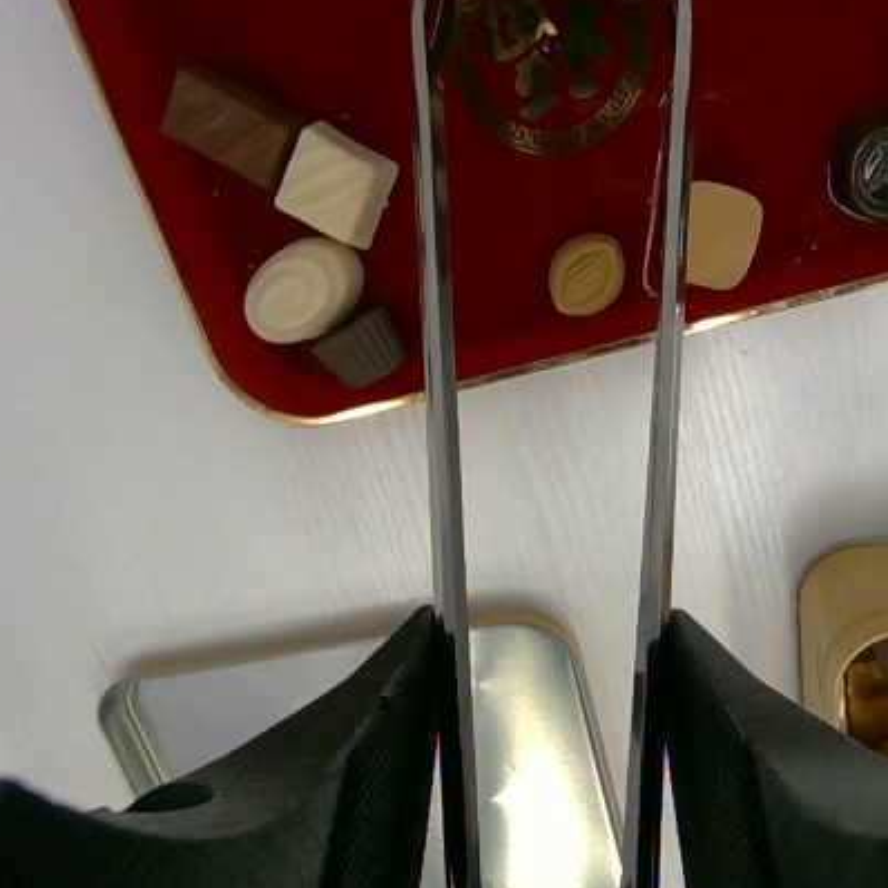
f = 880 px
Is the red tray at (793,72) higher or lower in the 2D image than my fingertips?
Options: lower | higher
higher
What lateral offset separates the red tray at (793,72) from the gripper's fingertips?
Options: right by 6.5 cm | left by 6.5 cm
right by 6.5 cm
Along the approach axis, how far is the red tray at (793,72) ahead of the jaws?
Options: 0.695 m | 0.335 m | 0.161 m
0.161 m
